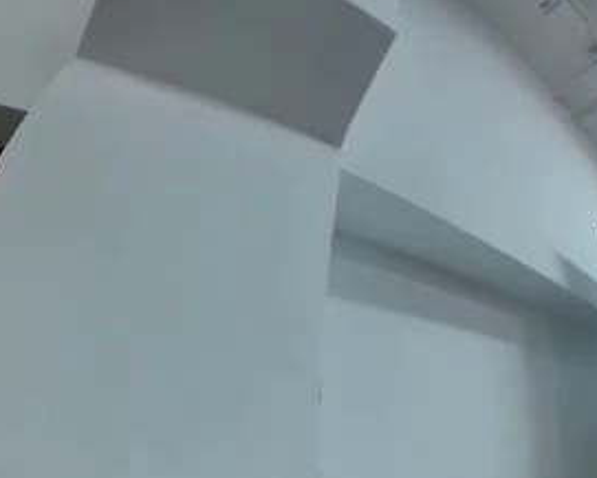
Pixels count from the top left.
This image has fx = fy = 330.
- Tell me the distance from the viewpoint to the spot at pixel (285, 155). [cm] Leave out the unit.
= 49.1
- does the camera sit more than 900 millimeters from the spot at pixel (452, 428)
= no
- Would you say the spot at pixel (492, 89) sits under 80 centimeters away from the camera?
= no
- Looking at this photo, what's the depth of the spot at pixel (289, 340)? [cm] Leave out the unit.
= 36.6
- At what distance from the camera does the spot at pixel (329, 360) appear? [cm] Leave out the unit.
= 57.0
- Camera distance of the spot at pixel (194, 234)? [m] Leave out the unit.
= 0.391
